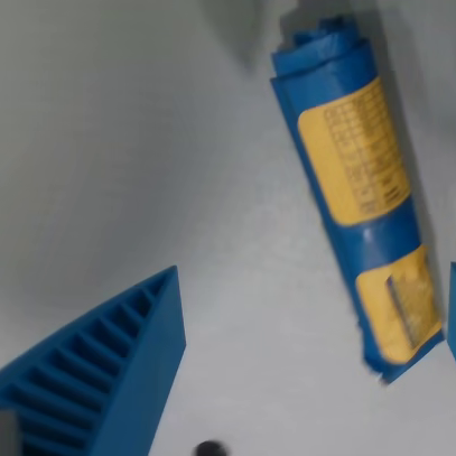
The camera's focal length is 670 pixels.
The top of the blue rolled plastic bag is 1.2in above the table.
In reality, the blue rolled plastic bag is 1.5in wide.
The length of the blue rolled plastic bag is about 5.7in.
